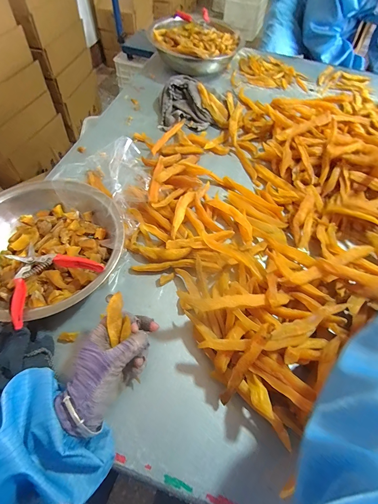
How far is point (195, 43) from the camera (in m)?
0.786
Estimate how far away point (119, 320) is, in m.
0.340
